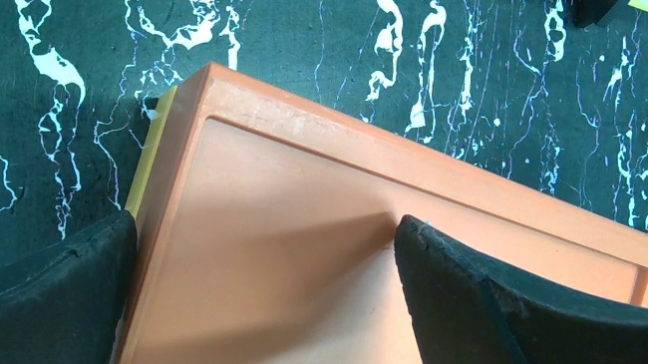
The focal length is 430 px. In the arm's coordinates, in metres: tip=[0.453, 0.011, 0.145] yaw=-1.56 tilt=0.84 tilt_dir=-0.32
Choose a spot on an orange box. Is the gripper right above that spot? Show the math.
Orange box: pixel (268, 323)
Spot straight below the gripper: (264, 222)
Gap right in the picture ≈ -0.002 m
Gap up in the picture ≈ -0.030 m
Picture right, in the arm's axes = (cos(yaw), sin(yaw)) = (cos(-1.56), sin(-1.56)) = (0.011, -1.000)
Picture up, in the arm's axes = (-sin(yaw), cos(yaw)) = (1.000, 0.011)
Move = gap right × picture right + gap up × picture up = -0.002 × (0.011, -1.000) + (-0.030) × (1.000, 0.011) = (-0.030, 0.002) m
Goal = tip + move = (0.453, 0.011) + (-0.030, 0.002) = (0.423, 0.013) m
Distance to move = √((-0.030)² + 0.002²) = 0.030 m
Lined up (within 0.02 m)? 0.030 ≥ 0.02, so no
